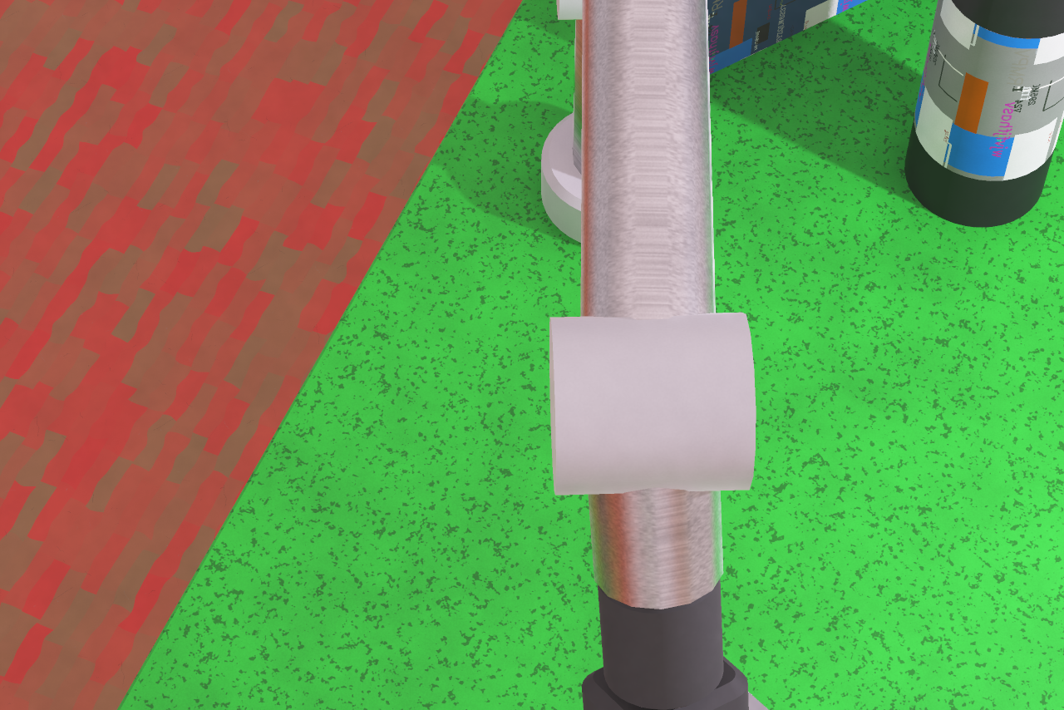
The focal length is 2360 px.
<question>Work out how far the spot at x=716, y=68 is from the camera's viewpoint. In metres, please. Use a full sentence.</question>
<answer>The range from the camera to the spot at x=716, y=68 is 1.3 m.</answer>
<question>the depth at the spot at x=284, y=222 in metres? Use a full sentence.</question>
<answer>The distance from the camera to the spot at x=284, y=222 is 2.4 m.</answer>
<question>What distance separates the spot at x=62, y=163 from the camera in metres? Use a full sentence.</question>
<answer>The spot at x=62, y=163 is at a depth of 2.4 m.</answer>
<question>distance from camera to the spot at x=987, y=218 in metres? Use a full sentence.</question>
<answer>The picture puts the spot at x=987, y=218 at a depth of 1.3 m.</answer>
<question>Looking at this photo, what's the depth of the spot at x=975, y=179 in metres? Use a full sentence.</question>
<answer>The camera sees the spot at x=975, y=179 at a depth of 1.2 m.</answer>
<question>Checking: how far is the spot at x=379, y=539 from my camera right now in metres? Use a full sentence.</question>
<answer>Relative to the camera, the spot at x=379, y=539 sits at a depth of 1.2 m.</answer>
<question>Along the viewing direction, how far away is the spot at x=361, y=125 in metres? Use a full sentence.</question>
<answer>Looking through the camera, the spot at x=361, y=125 is about 2.4 m away.</answer>
